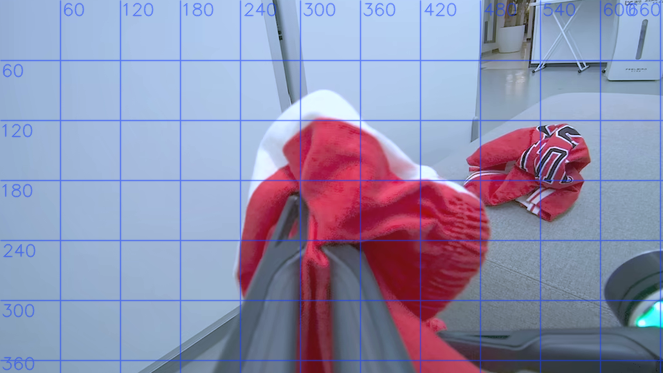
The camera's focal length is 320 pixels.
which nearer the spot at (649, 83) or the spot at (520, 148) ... the spot at (520, 148)
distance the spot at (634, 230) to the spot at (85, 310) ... 80.9 centimetres
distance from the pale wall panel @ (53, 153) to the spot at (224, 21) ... 35.2 centimetres
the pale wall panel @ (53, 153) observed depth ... 41.0 centimetres
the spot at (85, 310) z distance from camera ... 48.5 centimetres
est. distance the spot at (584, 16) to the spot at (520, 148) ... 339.6 centimetres
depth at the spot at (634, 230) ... 41.4 centimetres
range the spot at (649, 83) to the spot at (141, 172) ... 325.6 centimetres
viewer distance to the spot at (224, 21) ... 54.6 centimetres
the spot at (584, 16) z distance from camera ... 284.5 centimetres
